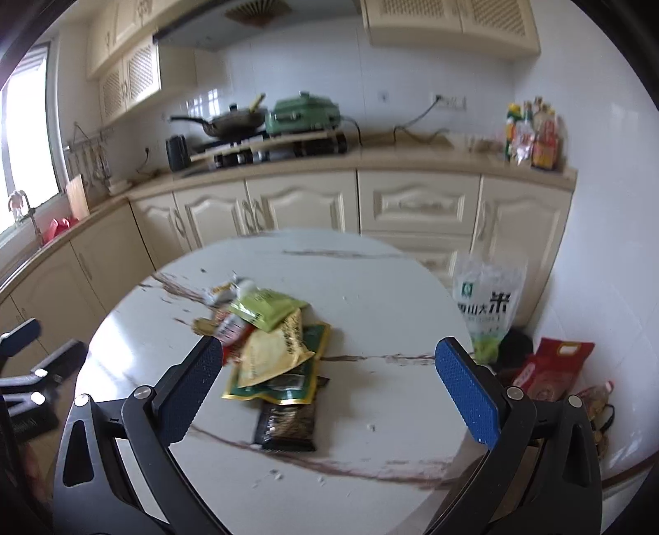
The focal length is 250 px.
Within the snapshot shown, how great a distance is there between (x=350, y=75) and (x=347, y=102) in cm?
15.4

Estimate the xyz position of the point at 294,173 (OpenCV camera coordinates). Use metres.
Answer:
(-0.110, -0.313, 0.831)

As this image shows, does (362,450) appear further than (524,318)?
No

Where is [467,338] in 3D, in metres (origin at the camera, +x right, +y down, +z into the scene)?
(0.163, 0.085, 0.253)

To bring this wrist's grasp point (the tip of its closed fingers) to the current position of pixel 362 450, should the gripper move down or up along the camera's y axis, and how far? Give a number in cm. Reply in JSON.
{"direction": "down", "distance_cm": 12.0}

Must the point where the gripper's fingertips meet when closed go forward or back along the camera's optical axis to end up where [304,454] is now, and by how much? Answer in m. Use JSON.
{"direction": "forward", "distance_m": 0.044}

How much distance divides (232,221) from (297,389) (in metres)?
0.93

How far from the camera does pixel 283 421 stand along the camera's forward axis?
0.631 feet

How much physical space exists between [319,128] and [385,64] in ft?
2.02

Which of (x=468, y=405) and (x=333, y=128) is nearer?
(x=468, y=405)

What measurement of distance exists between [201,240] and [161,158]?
1.03 meters

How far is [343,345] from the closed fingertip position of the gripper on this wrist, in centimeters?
15.9

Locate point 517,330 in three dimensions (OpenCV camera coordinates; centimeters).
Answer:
(92.9, 32.0, 95.4)

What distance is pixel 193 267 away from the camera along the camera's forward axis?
0.46 meters

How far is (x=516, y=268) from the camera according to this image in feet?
2.41

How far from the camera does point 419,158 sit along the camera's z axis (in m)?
0.72

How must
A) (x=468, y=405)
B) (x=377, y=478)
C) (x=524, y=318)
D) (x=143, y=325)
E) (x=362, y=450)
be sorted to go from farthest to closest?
(x=524, y=318) > (x=143, y=325) > (x=362, y=450) > (x=377, y=478) > (x=468, y=405)

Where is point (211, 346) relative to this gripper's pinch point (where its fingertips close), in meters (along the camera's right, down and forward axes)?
(-0.050, -0.002, -0.034)

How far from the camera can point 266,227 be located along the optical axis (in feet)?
3.22

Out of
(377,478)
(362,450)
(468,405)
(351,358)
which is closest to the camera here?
(468,405)

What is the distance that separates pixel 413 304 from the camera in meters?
0.32

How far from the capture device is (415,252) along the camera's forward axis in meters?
0.89

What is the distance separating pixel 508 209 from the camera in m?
0.70

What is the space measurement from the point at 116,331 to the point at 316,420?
36.7 cm

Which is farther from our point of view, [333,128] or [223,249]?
[333,128]

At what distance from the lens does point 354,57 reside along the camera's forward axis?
3.218 ft

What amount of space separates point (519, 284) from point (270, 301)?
90.8 cm
